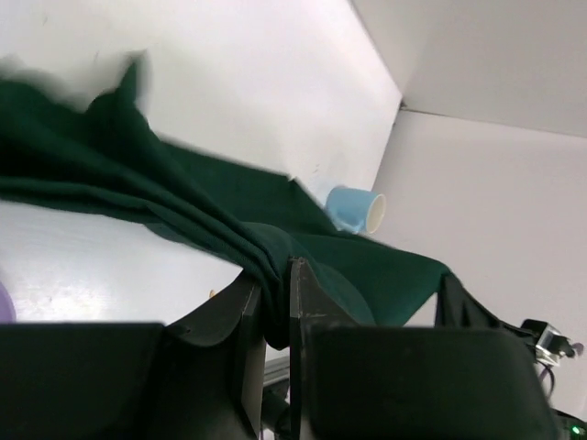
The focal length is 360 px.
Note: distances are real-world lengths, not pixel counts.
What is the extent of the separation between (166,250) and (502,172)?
79.7 cm

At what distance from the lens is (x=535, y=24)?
1.702 ft

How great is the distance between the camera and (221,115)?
465mm

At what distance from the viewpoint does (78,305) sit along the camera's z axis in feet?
1.252

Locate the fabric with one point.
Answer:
[229, 234]

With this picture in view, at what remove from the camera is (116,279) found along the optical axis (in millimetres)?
412

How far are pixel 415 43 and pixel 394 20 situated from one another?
0.233ft

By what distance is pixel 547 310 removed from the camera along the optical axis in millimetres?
771

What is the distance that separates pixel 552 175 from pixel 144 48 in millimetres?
867

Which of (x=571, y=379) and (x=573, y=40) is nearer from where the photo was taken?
(x=573, y=40)

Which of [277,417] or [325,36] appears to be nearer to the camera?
[325,36]

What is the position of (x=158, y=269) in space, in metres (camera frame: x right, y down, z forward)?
(-0.172, 0.059, 0.456)

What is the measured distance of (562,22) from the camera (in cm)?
49.7

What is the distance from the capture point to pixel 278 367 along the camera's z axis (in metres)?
0.798

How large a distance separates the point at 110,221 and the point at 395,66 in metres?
0.687

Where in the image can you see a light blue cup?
[355,209]

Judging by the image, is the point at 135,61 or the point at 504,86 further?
the point at 504,86

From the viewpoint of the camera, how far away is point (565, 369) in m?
0.720

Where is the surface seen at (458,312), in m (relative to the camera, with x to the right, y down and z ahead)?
(0.190, 0.103, 0.413)
